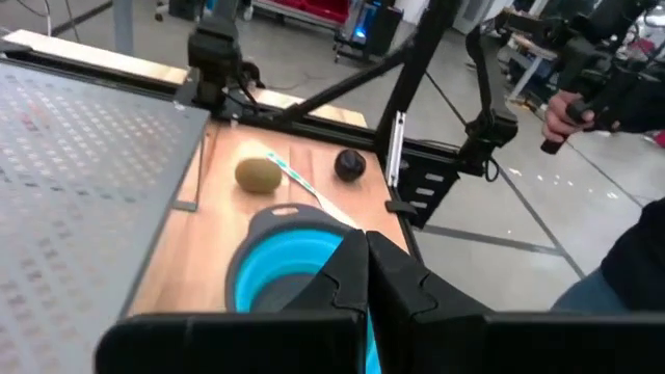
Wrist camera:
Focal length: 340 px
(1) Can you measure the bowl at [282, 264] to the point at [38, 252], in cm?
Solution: 23.6 centimeters.
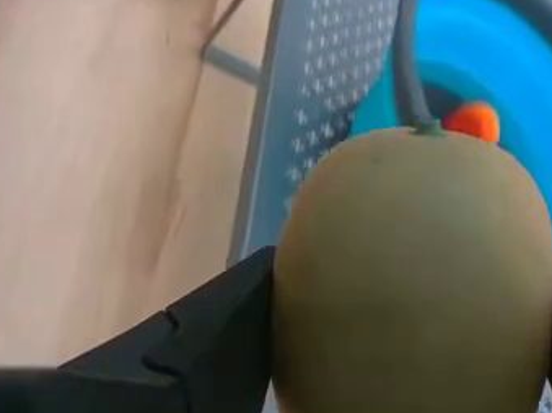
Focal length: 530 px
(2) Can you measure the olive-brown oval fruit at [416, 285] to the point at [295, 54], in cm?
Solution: 21.5 centimeters.
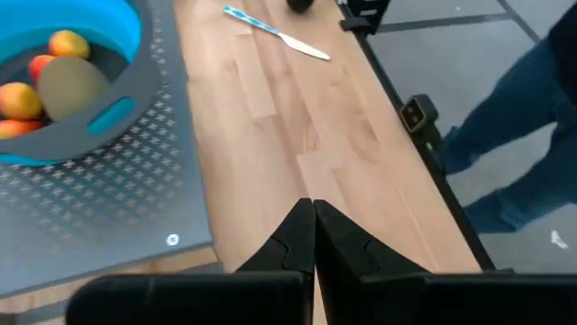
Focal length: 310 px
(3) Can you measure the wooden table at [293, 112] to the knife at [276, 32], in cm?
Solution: 18.2 centimeters.
